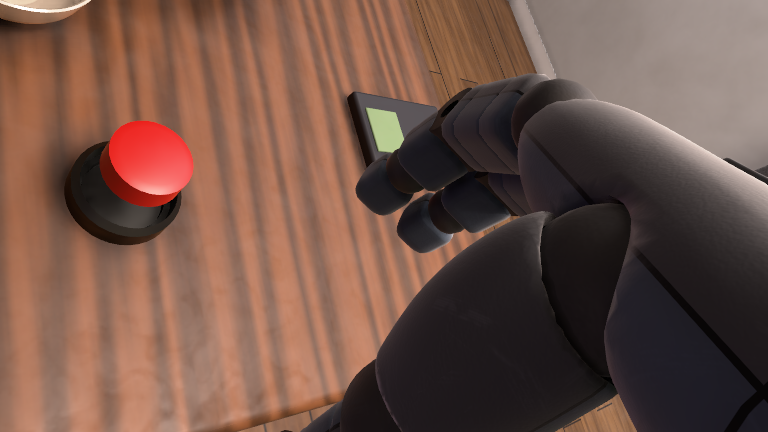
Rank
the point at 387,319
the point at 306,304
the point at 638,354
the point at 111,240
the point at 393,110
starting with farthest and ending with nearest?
1. the point at 393,110
2. the point at 387,319
3. the point at 306,304
4. the point at 111,240
5. the point at 638,354

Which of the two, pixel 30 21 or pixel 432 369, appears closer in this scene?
pixel 432 369

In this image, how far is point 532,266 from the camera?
7.2 cm

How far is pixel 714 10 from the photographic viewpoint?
2.50 m

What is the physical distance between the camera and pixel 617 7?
2810 mm

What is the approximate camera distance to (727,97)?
245.9 cm

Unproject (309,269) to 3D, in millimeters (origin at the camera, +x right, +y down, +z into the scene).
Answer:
(-87, 62, 660)

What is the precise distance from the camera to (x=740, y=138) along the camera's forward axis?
7.953ft

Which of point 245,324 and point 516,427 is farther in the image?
point 245,324

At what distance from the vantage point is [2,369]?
0.44 metres

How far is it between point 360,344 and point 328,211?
0.556 feet

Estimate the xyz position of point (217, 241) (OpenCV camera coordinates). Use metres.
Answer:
(-0.175, 0.027, 0.598)

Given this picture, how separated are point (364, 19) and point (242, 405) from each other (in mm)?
644

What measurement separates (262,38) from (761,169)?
2.08 metres

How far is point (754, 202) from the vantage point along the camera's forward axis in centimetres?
6.2

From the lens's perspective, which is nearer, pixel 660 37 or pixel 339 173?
pixel 339 173

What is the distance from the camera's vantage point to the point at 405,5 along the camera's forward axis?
3.386ft

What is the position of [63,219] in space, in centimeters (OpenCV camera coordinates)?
(-28.7, 0.3, 50.7)

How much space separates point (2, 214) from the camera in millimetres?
477

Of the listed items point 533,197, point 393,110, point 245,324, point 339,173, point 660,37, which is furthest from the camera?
point 660,37

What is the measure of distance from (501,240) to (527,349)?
0.01 m

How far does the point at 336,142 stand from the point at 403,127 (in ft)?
0.41

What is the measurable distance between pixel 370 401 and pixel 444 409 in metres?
0.01
